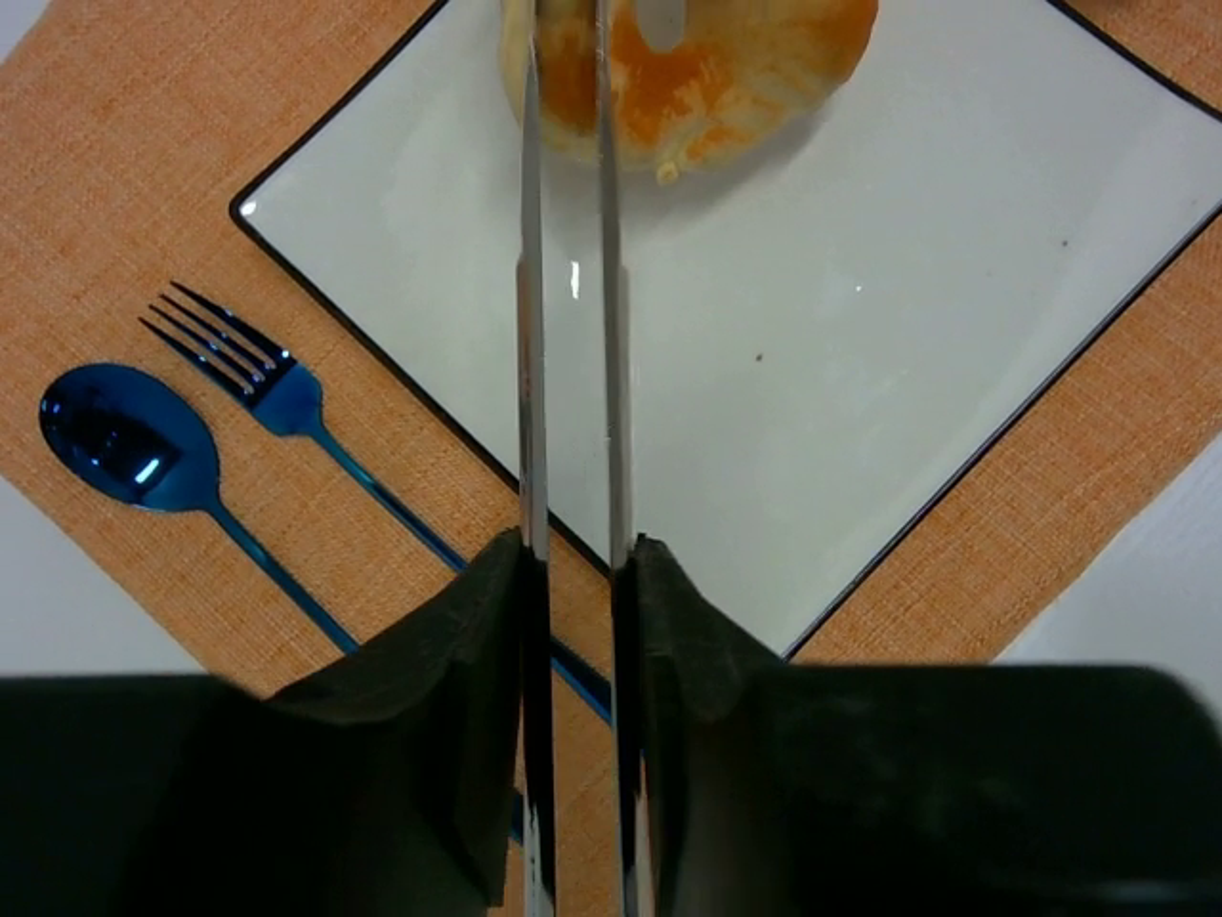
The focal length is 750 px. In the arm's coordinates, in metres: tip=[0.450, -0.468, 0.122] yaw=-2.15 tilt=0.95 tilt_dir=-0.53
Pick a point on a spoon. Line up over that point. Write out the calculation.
Spoon: pixel (125, 449)
Spot straight below the gripper: (613, 540)
Gap right in the picture ≈ -0.153 m
Gap up in the picture ≈ 0.030 m
Picture right, in the arm's axes = (cos(yaw), sin(yaw)) = (cos(-2.15), sin(-2.15)) = (-0.547, -0.837)
Picture up, in the arm's axes = (-sin(yaw), cos(yaw)) = (0.837, -0.547)
Move = gap right × picture right + gap up × picture up = -0.153 × (-0.547, -0.837) + 0.030 × (0.837, -0.547) = (0.109, 0.112) m
Target = tip + move = (0.450, -0.468) + (0.109, 0.112) = (0.559, -0.356) m
Distance to move = √(0.109² + 0.112²) = 0.156 m
Lined up already (within 0.02 m)? 0.156 ≥ 0.02, so no
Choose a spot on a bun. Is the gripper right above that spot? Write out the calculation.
Bun: pixel (707, 77)
Spot straight below the gripper: (613, 540)
Gap right in the picture ≈ 0.029 m
Gap up in the picture ≈ 0.123 m
Picture right, in the arm's axes = (cos(yaw), sin(yaw)) = (cos(-2.15), sin(-2.15)) = (-0.547, -0.837)
Picture up, in the arm's axes = (-sin(yaw), cos(yaw)) = (0.837, -0.547)
Move = gap right × picture right + gap up × picture up = 0.029 × (-0.547, -0.837) + 0.123 × (0.837, -0.547) = (0.087, -0.092) m
Target = tip + move = (0.450, -0.468) + (0.087, -0.092) = (0.537, -0.560) m
Distance to move = √(0.087² + (-0.092)²) = 0.127 m
Lined up (within 0.02 m)? 0.127 ≥ 0.02, so no
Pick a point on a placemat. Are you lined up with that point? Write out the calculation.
Placemat: pixel (153, 170)
Spot straight below the gripper: (613, 540)
Gap right in the picture ≈ -0.155 m
Gap up in the picture ≈ 0.126 m
Picture right, in the arm's axes = (cos(yaw), sin(yaw)) = (cos(-2.15), sin(-2.15)) = (-0.547, -0.837)
Picture up, in the arm's axes = (-sin(yaw), cos(yaw)) = (0.837, -0.547)
Move = gap right × picture right + gap up × picture up = -0.155 × (-0.547, -0.837) + 0.126 × (0.837, -0.547) = (0.190, 0.061) m
Target = tip + move = (0.450, -0.468) + (0.190, 0.061) = (0.640, -0.407) m
Distance to move = √(0.190² + 0.061²) = 0.200 m
Lined up (within 0.02 m)? 0.200 ≥ 0.02, so no
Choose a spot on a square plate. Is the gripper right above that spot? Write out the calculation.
Square plate: pixel (917, 287)
Spot straight below the gripper: (613, 540)
Gap right in the picture ≈ 0.096 m
Gap up in the picture ≈ 0.077 m
Picture right, in the arm's axes = (cos(yaw), sin(yaw)) = (cos(-2.15), sin(-2.15)) = (-0.547, -0.837)
Picture up, in the arm's axes = (-sin(yaw), cos(yaw)) = (0.837, -0.547)
Move = gap right × picture right + gap up × picture up = 0.096 × (-0.547, -0.837) + 0.077 × (0.837, -0.547) = (0.012, -0.122) m
Target = tip + move = (0.450, -0.468) + (0.012, -0.122) = (0.462, -0.590) m
Distance to move = √(0.012² + (-0.122)²) = 0.123 m
Lined up (within 0.02 m)? 0.123 ≥ 0.02, so no
